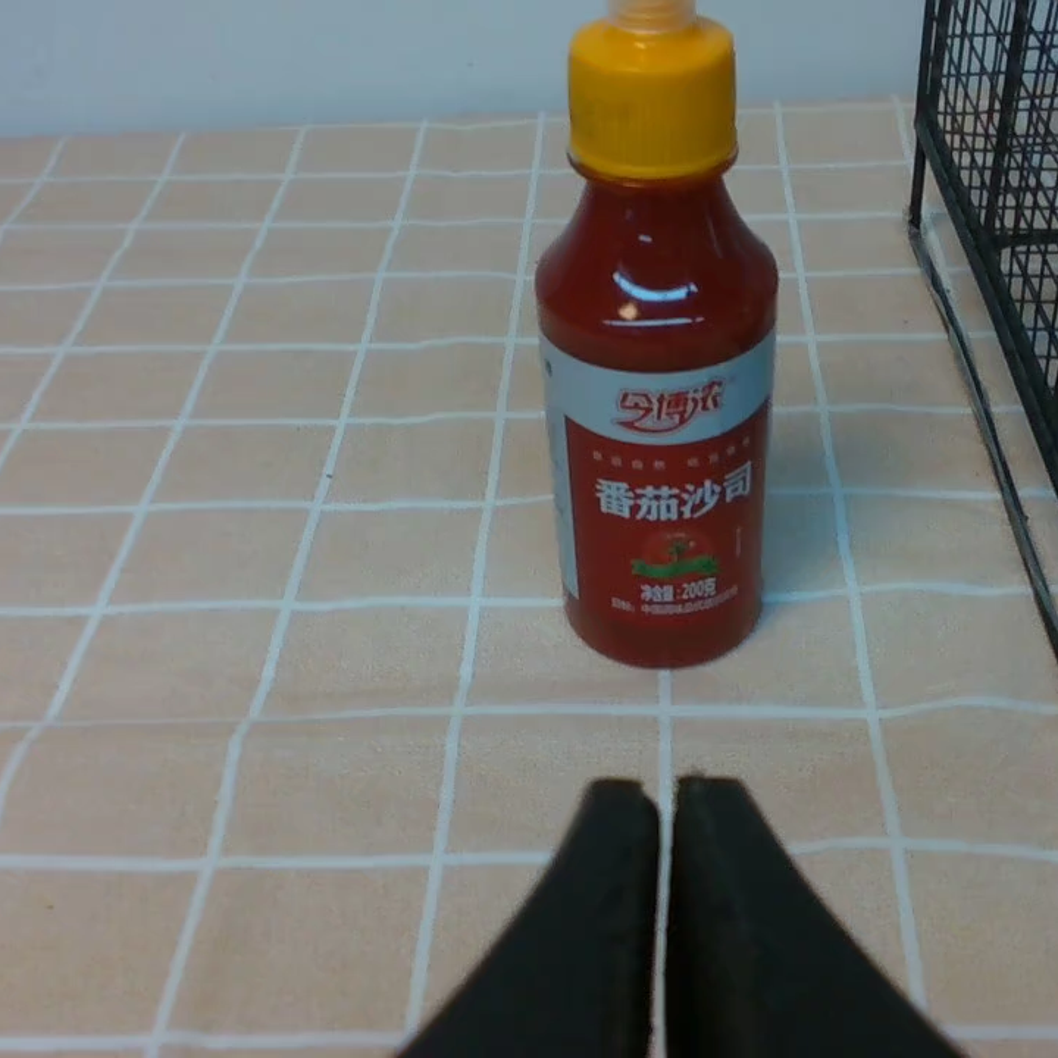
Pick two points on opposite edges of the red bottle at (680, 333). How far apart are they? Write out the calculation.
Actual size ~ 4.7 cm
Opposite edges: (541, 333), (773, 333)
Apparent size = 773 - 541 = 232 px
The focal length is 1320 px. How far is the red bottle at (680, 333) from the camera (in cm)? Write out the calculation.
Distance = focal length * actual size / apparent size = 1320 * 4.7 / 232 = 26.7 cm
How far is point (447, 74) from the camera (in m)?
0.549
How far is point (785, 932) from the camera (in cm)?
8.7
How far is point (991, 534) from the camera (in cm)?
35.1
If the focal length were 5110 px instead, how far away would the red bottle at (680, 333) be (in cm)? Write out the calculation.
Distance = focal length * actual size / apparent size = 5110 * 4.7 / 232 = 103.5 cm
